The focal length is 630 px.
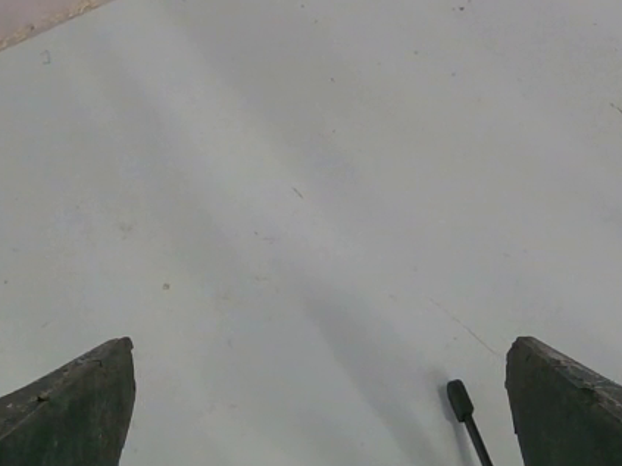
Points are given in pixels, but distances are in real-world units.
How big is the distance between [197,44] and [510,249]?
0.909 feet

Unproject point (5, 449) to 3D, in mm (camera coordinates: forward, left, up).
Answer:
(89, 43, -31)

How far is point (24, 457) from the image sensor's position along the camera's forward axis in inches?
3.71

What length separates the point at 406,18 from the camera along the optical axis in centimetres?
49.9

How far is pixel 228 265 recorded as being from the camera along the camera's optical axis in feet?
1.30

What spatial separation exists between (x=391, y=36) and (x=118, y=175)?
0.23 meters

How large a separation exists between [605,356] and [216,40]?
1.155 ft

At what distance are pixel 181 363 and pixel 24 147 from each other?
200 millimetres

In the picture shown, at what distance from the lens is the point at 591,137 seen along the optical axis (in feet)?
1.44

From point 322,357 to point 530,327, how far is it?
12.5 cm

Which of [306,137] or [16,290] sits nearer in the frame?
[16,290]

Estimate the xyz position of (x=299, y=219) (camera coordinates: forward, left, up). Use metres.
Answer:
(0.411, 0.007, 0.008)

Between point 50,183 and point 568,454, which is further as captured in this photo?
point 50,183

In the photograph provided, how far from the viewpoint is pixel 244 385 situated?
358 mm

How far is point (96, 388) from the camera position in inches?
4.85

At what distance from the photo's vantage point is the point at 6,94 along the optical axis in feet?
1.54

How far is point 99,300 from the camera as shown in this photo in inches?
15.23

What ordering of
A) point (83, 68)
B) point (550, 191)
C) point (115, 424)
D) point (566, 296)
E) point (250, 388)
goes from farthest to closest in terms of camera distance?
point (83, 68)
point (550, 191)
point (566, 296)
point (250, 388)
point (115, 424)

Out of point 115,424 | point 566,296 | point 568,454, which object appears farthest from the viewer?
point 566,296

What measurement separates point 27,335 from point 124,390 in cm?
26.8

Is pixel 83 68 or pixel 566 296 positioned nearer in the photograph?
pixel 566 296

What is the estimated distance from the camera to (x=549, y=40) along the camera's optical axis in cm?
48.4

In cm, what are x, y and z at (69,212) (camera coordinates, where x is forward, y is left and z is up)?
(41.9, 15.8, 1.3)
